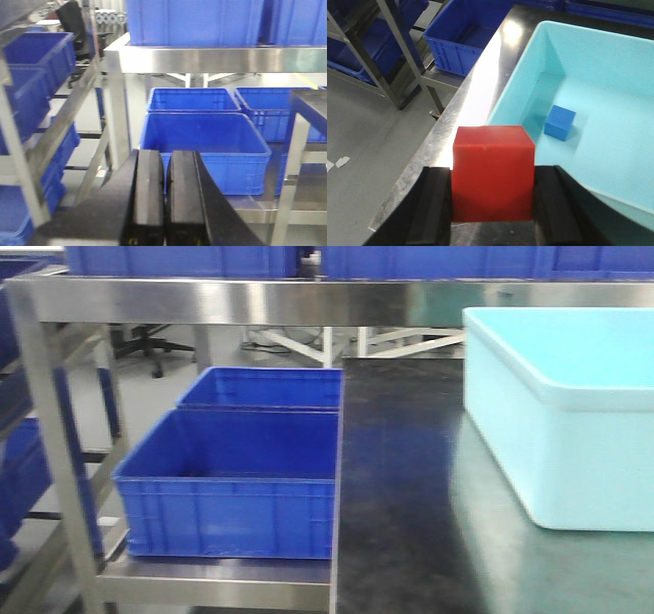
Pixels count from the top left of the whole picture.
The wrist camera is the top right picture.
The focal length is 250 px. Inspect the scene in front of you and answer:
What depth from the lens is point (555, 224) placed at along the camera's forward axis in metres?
0.079

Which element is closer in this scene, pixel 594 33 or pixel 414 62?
pixel 594 33

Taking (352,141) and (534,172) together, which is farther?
(352,141)

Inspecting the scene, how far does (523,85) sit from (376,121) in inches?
45.30

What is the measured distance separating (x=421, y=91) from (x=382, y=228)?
139.5 cm

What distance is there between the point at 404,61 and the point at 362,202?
2.329 feet

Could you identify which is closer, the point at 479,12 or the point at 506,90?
the point at 506,90

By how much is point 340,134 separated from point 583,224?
1469 millimetres

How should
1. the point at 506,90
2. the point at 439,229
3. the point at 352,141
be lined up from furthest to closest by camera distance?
the point at 352,141
the point at 506,90
the point at 439,229

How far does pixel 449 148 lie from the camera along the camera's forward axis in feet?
1.253

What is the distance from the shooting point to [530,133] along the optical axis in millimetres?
392

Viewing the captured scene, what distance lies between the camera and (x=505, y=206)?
0.349ft

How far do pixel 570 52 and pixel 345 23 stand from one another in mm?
846

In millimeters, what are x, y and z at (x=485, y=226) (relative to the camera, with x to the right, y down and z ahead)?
(-4, 143, 322)

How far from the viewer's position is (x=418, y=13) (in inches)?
52.06

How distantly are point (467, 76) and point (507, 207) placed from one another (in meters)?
0.379

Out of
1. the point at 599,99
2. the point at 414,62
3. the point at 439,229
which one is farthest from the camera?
the point at 414,62

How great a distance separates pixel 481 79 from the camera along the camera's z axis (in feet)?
1.509

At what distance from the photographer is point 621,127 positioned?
382 mm

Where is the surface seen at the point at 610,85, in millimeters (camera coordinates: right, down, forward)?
(202, -47, 426)

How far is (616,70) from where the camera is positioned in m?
0.397

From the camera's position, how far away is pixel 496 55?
0.494 m

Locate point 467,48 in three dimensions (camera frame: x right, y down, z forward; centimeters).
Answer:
(-7.5, -22.2, 86.6)
